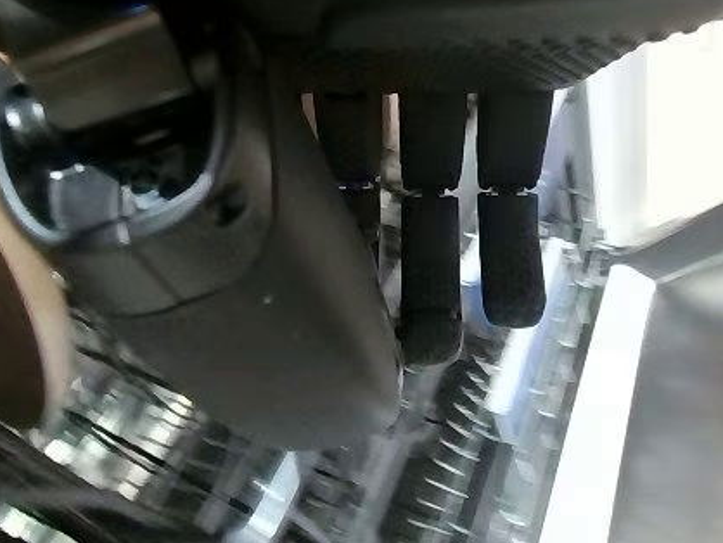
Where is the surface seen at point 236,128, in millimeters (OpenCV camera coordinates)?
(-12, -13, 50)

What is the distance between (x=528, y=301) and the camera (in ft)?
0.457

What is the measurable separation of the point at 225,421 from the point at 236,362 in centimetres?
2.2

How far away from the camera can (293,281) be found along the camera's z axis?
0.062m

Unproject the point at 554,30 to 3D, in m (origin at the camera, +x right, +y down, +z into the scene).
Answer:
(0.022, -0.027, 0.058)

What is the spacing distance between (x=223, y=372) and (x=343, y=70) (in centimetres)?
4.5

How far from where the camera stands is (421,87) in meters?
0.085

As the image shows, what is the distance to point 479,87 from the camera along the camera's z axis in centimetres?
8.3

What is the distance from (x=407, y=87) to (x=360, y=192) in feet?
0.140

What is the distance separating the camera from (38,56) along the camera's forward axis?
0.047 meters

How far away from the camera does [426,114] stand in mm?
122

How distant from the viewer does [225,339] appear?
0.218ft

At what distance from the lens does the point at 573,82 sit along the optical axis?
0.258 feet

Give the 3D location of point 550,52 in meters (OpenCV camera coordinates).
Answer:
(0.024, -0.027, 0.066)

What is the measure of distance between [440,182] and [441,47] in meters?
0.074

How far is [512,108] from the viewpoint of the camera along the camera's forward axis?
0.400ft

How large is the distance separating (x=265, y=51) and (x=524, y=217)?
0.323 feet

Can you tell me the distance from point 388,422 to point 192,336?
5.1 cm
